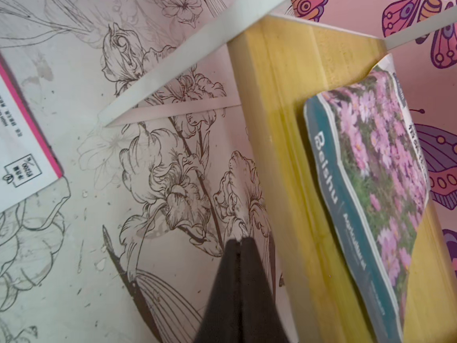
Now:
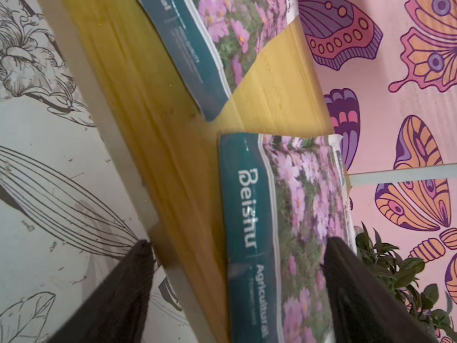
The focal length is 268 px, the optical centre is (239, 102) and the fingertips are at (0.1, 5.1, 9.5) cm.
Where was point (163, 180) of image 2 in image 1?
out of view
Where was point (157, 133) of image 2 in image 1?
out of view
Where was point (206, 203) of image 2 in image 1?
out of view
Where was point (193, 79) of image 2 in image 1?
[381, 334]
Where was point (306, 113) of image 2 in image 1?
[448, 311]
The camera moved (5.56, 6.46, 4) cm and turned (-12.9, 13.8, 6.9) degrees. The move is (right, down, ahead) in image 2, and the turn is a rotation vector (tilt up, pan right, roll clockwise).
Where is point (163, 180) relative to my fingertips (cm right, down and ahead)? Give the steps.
Match in image 1: out of view, so can't triangulate
Estimated depth ≈ 8.7 cm
Right of the camera = (x − centre x) × depth / focal length = (163 − 239) × 8.7 / 268 = -2.5 cm
Down from the camera = (y − centre y) × depth / focal length = (180 − 102) × 8.7 / 268 = 2.5 cm
From the fingertips = (right, down, depth) − fingertips = (-2.5, 2.5, 8.7) − (0.1, 5.1, 9.5) = (-2.6, -2.6, -0.8) cm
Between the fingers? no
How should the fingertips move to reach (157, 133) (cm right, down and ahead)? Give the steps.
Match in image 1: out of view, so can't triangulate
Estimated depth ≈ 8.8 cm
Right of the camera = (x − centre x) × depth / focal length = (157 − 239) × 8.8 / 268 = -2.7 cm
Down from the camera = (y − centre y) × depth / focal length = (133 − 102) × 8.8 / 268 = 1.0 cm
From the fingertips = (right, down, depth) − fingertips = (-2.7, 1.0, 8.8) − (0.1, 5.1, 9.5) = (-2.8, -4.1, -0.7) cm
Between the fingers? no
